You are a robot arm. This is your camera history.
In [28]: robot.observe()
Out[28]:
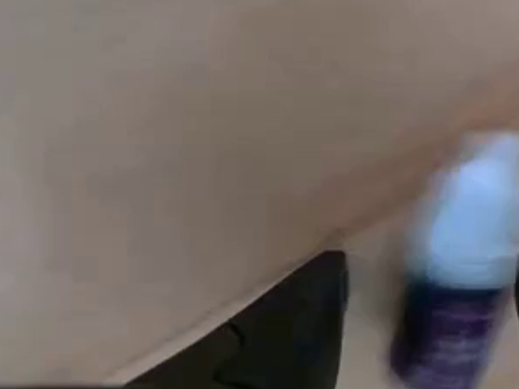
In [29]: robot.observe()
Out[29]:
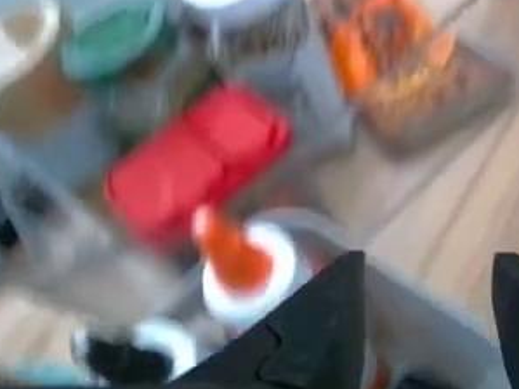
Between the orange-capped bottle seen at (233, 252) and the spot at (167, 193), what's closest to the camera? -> the orange-capped bottle seen at (233, 252)
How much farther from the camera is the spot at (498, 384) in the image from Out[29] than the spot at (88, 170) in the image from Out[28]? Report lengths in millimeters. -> 48 millimetres
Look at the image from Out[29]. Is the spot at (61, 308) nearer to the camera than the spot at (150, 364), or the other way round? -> the spot at (150, 364)
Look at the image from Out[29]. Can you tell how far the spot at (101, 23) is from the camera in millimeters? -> about 237 millimetres
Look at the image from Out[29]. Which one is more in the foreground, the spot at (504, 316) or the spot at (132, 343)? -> the spot at (504, 316)
